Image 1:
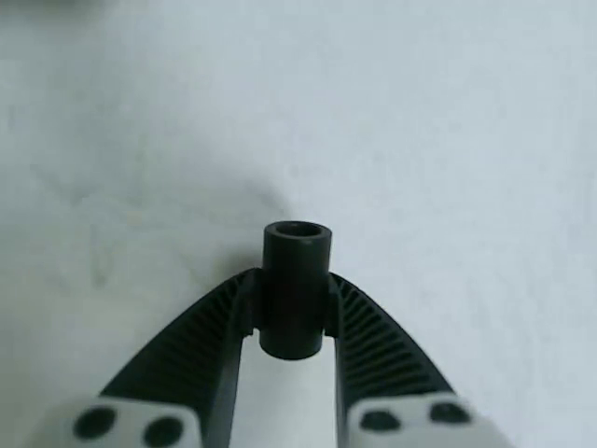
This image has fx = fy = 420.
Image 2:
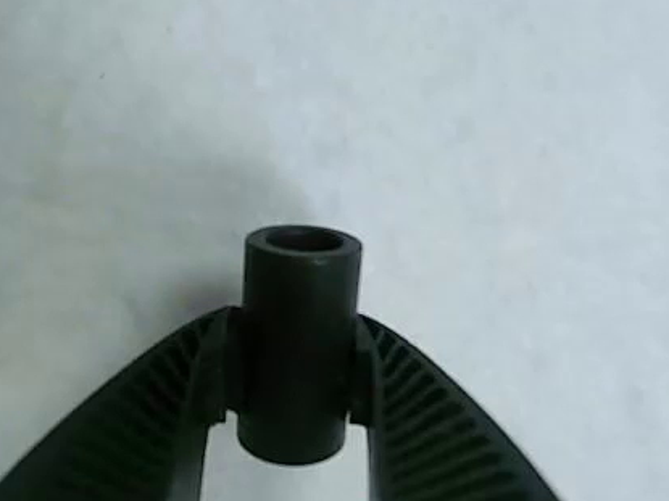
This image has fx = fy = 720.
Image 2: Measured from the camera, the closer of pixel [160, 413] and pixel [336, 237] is pixel [160, 413].
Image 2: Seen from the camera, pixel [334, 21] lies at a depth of 143 millimetres.
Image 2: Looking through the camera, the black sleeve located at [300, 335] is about 118 millimetres away.
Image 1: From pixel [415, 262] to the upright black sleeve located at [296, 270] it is 49 millimetres.
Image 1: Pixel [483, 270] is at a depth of 145 millimetres.
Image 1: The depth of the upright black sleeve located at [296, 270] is 119 millimetres.
